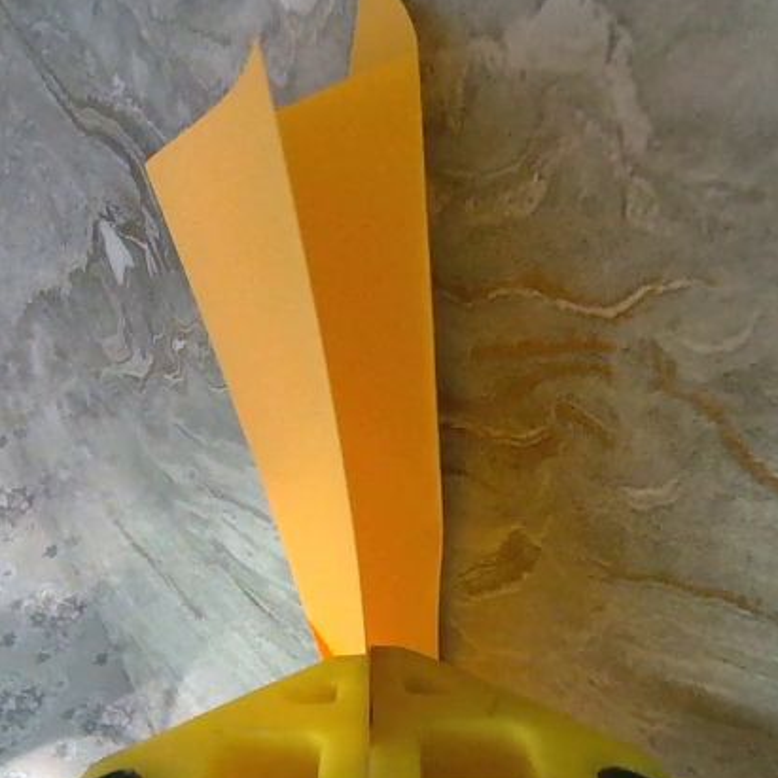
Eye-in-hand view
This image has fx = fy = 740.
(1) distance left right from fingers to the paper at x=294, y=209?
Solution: Just about 1.0 cm left.
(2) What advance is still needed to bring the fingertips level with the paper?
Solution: 3.1 cm from the fingertips.
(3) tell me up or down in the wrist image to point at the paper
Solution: Nudge it up.
